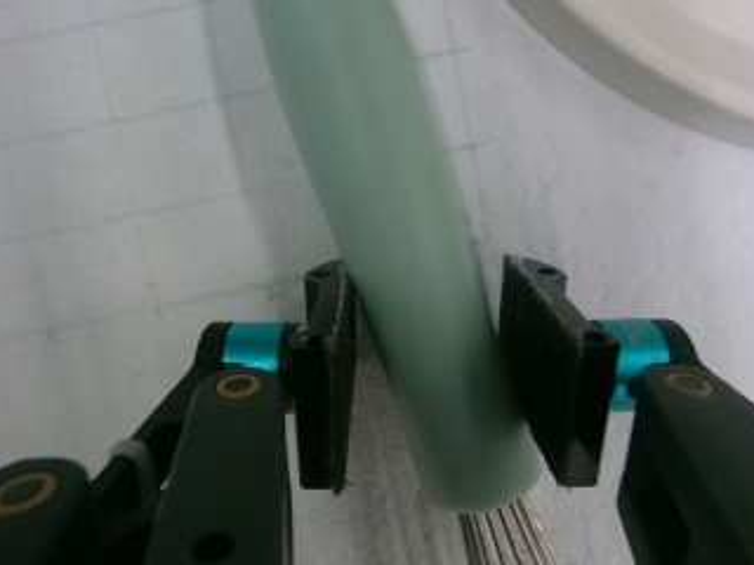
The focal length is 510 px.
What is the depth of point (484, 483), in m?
0.088
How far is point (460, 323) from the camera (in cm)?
8.6
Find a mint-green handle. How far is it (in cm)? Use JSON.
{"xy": [338, 45], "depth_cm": 8.6}
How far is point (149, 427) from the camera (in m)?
0.066
